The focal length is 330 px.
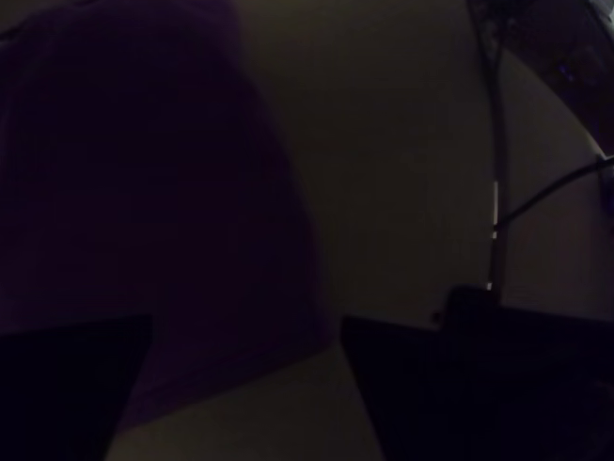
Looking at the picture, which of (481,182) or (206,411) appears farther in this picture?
(481,182)

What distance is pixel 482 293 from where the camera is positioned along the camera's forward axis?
0.188 meters

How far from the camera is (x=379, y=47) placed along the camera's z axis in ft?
0.612

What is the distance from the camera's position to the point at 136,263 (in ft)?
0.431

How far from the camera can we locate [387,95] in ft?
0.604

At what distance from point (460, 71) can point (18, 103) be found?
28.7cm

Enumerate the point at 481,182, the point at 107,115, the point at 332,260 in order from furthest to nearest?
the point at 481,182, the point at 332,260, the point at 107,115

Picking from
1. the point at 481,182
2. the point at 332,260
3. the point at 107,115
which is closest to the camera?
the point at 107,115

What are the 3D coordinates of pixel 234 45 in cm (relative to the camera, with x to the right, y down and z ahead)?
(-3.6, -10.4, 15.7)

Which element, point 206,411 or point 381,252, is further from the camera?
point 381,252

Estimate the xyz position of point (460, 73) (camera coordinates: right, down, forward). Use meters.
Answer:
(0.122, -0.117, 0.208)

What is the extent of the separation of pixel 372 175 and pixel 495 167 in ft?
0.369

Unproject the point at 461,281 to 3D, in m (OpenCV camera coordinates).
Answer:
(0.101, 0.031, 0.191)

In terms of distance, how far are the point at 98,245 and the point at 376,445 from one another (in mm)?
196

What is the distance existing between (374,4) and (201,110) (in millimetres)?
155

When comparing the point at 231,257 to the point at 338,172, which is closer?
the point at 231,257

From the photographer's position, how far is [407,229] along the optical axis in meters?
0.180

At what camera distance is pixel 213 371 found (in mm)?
143

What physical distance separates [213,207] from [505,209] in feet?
0.667

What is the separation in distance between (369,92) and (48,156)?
0.178 meters

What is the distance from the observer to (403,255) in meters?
0.179

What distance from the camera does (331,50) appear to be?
17.6 cm

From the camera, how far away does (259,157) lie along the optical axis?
0.155 meters
